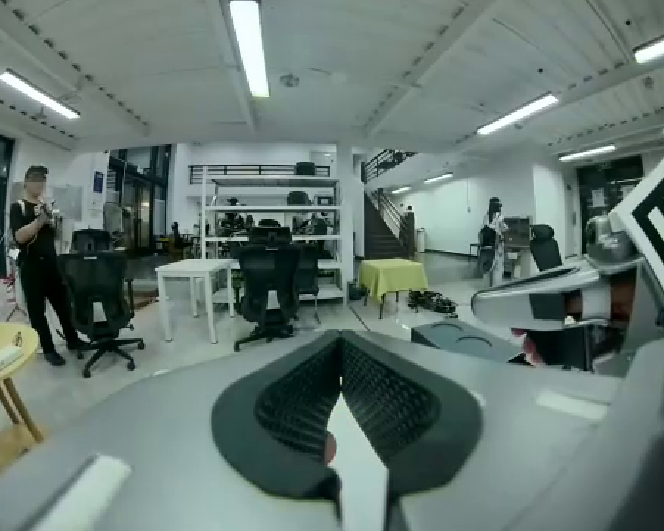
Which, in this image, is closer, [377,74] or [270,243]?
[270,243]

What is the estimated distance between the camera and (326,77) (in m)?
1.963

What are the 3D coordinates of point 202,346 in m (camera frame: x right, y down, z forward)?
(-1.254, 0.826, 2.011)

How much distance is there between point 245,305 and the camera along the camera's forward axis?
1789 mm

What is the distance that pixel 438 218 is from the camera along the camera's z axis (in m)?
5.704

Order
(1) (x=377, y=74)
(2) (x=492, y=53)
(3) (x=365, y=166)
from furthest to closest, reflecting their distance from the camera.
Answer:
1. (3) (x=365, y=166)
2. (1) (x=377, y=74)
3. (2) (x=492, y=53)

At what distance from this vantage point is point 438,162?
456.2 cm

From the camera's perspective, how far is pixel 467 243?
16.367ft

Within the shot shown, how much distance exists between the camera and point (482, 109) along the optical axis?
2.298 metres

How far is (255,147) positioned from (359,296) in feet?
15.005

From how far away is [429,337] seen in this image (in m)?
0.511

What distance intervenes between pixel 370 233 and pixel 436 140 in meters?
2.767

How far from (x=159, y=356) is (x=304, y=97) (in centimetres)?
334.4

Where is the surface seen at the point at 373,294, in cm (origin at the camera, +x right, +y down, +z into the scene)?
(49.1, 36.1, 266.4)

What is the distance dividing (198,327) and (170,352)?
0.585m

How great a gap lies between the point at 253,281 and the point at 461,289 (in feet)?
11.222

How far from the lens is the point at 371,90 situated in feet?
7.243

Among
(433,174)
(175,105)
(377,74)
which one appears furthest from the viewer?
(433,174)

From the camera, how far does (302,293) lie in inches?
100.56

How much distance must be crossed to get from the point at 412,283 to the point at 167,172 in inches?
250.65

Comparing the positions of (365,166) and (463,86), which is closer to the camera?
(463,86)

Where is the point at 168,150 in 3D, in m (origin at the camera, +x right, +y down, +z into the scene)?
(-4.458, -2.894, 4.684)

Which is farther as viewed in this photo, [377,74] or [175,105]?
[175,105]
